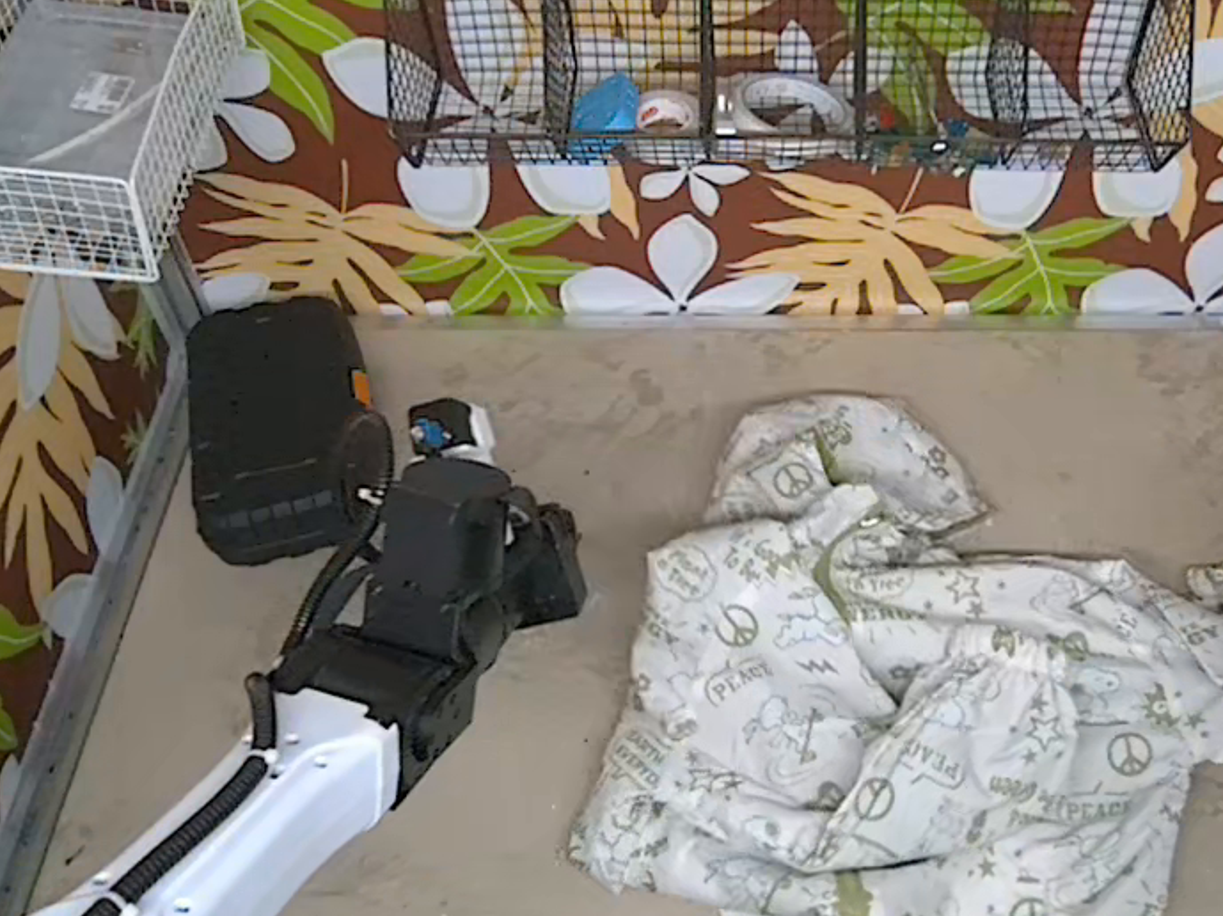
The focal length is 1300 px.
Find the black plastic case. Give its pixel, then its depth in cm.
(283, 441), 106.5 cm
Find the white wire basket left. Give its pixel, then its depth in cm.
(41, 87), 87.7 cm
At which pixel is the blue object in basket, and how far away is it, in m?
(607, 103), 0.945 m
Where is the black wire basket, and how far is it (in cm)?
(716, 16), 99.1 cm
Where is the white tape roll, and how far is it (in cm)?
(831, 107), 99.2 cm
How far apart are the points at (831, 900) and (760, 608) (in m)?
0.19
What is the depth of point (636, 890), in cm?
87.5
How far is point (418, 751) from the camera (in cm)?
62.5
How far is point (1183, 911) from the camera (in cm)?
87.4
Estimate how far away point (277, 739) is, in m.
0.56
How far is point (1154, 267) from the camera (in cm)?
122.5
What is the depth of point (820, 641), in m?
0.89
